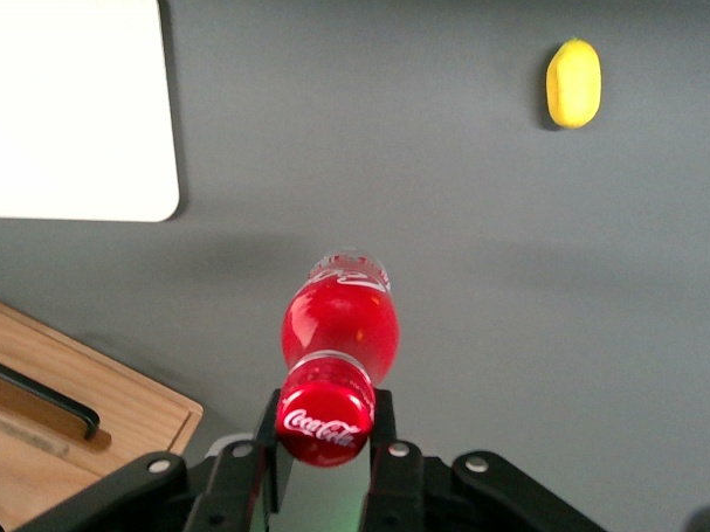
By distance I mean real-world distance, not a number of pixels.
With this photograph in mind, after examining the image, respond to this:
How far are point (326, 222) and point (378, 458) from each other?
1.487 feet

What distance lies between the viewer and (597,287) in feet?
1.869

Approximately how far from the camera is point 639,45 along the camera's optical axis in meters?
0.471

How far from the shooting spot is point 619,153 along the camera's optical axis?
0.511 metres

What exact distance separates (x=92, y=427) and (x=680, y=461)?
799mm

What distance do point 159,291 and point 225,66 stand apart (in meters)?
0.292

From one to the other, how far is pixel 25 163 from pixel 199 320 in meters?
0.277

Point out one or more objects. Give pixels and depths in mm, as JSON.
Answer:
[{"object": "bottle", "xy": [338, 330], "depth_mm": 167}]

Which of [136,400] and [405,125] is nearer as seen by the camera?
[405,125]

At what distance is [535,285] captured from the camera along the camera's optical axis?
0.571 meters

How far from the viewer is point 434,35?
18.57 inches

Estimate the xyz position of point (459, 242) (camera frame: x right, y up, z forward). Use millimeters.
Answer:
(127, 29, 552)

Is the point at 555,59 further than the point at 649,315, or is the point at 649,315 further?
the point at 649,315

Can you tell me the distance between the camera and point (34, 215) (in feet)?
1.796

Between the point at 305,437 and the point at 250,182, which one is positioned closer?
the point at 305,437

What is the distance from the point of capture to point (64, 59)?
0.485m

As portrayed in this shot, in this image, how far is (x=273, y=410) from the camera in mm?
135

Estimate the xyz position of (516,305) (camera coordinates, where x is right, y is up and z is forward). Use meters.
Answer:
(0.208, -0.051, 0.580)
